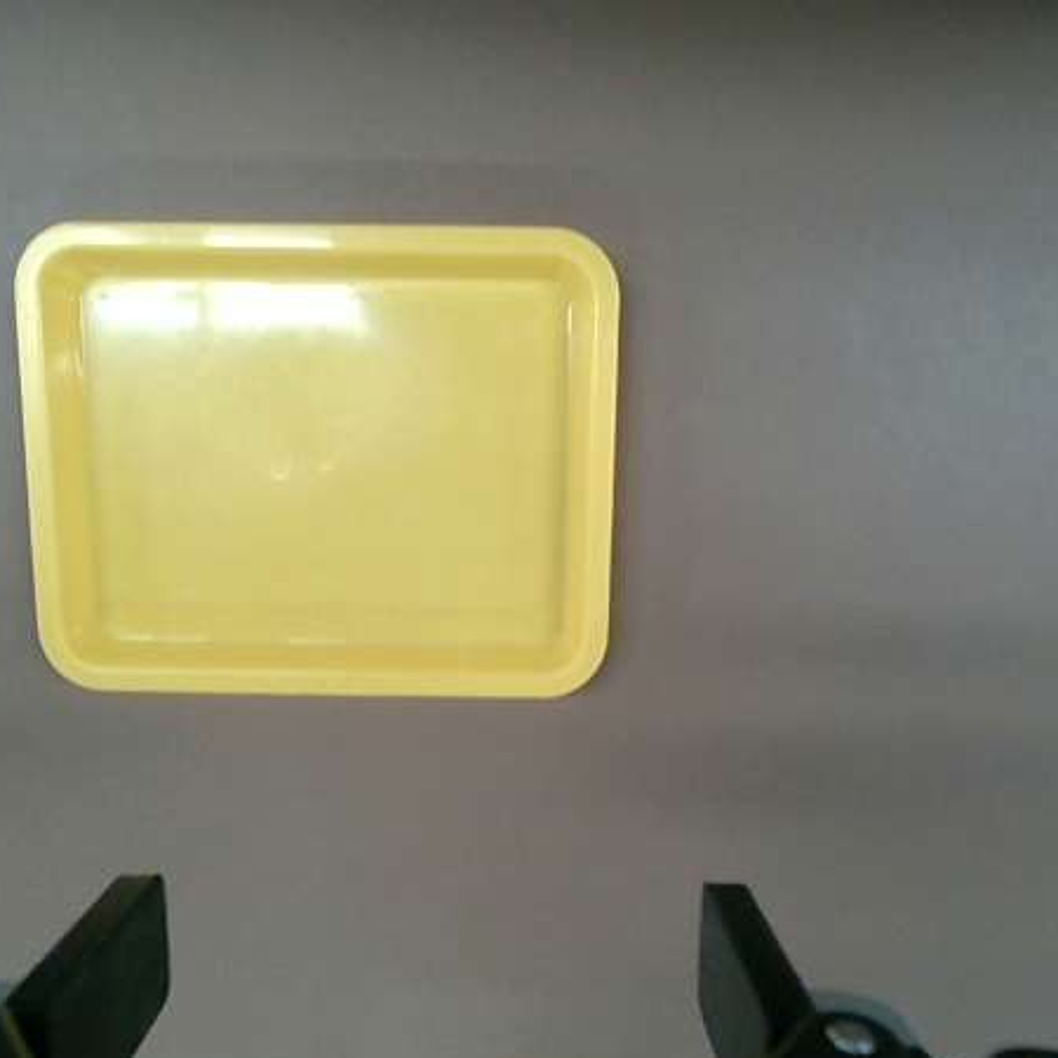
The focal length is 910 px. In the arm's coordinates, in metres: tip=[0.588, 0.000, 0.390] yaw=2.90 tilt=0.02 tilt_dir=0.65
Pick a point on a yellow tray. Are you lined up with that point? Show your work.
Yellow tray: at (320, 445)
Going straight down, the gripper lands at: (486, 580)
Gap right in the image ≈ -0.097 m
Gap up in the image ≈ 0.082 m
Image right, in the arm's axes = (cos(yaw), sin(yaw)) = (cos(2.90), sin(2.90)) = (-0.971, 0.239)
Image up, in the arm's axes = (-sin(yaw), cos(yaw)) = (-0.239, -0.971)
Move = gap right × image right + gap up × image up = -0.097 × (-0.971, 0.239) + 0.082 × (-0.239, -0.971) = (0.075, -0.103) m
Target = tip + move = (0.588, 0.000) + (0.075, -0.103) = (0.663, -0.103) m
Length of the move = √(0.075² + (-0.103)²) = 0.127 m
Lined up (within 0.02 m)? 0.127 ≥ 0.02, so no
